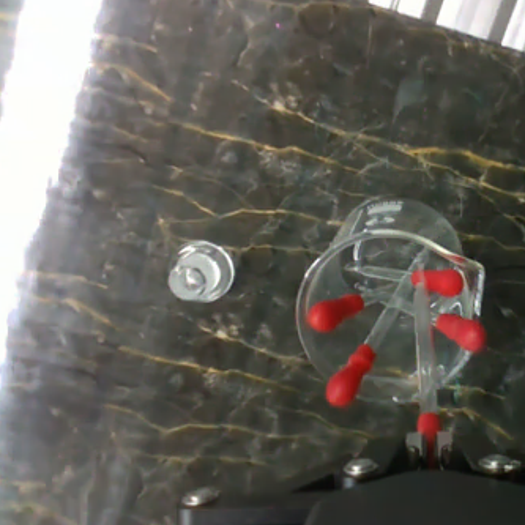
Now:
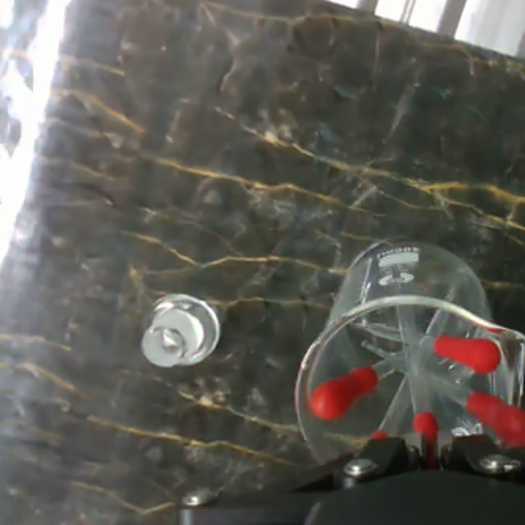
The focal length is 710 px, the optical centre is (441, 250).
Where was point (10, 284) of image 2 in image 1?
[56, 230]
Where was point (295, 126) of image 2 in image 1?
[300, 97]
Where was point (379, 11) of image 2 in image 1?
[372, 0]
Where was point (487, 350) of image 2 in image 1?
[453, 278]
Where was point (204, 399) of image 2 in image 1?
[220, 333]
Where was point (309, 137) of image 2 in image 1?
[312, 107]
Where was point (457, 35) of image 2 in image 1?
[439, 21]
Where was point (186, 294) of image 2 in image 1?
[206, 240]
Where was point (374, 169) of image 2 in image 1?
[367, 135]
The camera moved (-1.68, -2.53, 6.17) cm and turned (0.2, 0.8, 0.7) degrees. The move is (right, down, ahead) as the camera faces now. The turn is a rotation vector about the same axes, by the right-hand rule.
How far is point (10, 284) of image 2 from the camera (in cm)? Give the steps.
In image 1: (56, 230)
Lens distortion: small
Without the rotation = (56, 230) rotated by (-0.2, -0.8, -0.7) degrees = (43, 237)
Parallax in y = 237 − 284 = -47 px
Pixels from centre = 237 − 250 = -13 px
Depth = (focal length × move down − pixels from centre × move ahead) / parallax = (710 × (-2.53) − (-13) × 6.17) / (-47) = (-1796.3 − (-80.21)) / (-47) = -1716.09 / (-47) = 36.5 cm
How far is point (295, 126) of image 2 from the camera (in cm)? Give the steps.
In image 1: (300, 97)
Lens distortion: small
Without the rotation = (300, 97) rotated by (-0.2, -0.8, -0.7) degrees = (288, 101)
Parallax in y = 101 − 126 = -25 px
Pixels from centre = 101 − 250 = -149 px
Depth = (focal length × move down − pixels from centre × move ahead) / parallax = (710 × (-2.53) − (-149) × 6.17) / (-25) = (-1796.3 − (-919.33)) / (-25) = -876.97 / (-25) = 35.1 cm
